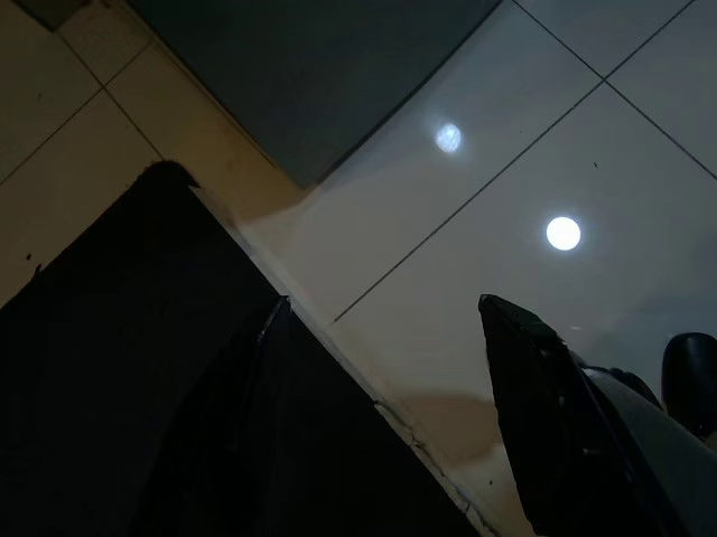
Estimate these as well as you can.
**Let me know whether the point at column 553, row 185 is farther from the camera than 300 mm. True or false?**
true

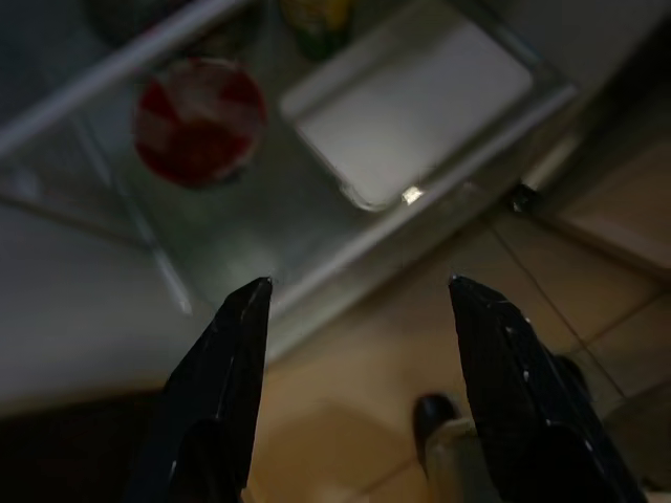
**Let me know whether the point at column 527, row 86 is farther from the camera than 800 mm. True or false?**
false

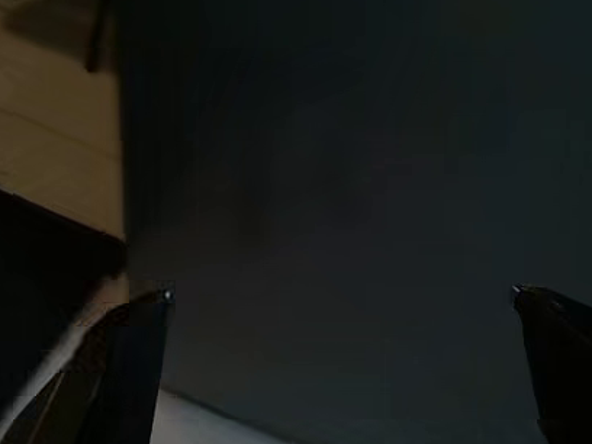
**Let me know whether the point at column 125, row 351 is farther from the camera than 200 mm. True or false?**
false

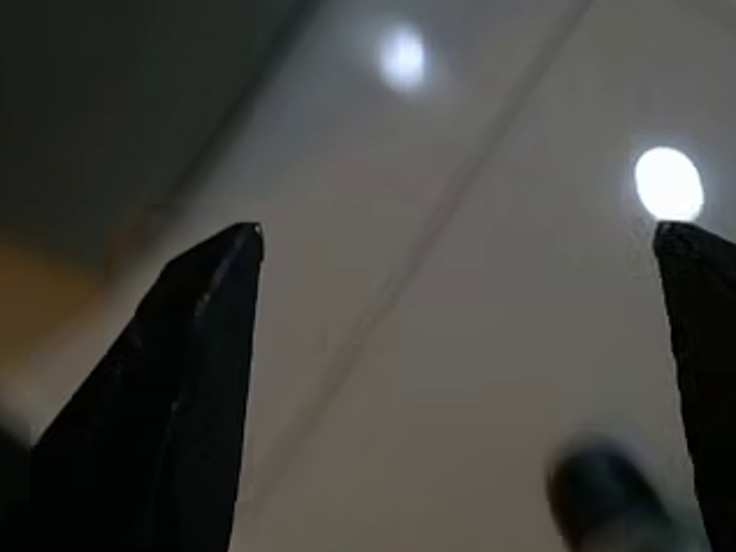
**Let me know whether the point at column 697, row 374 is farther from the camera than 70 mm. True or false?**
true

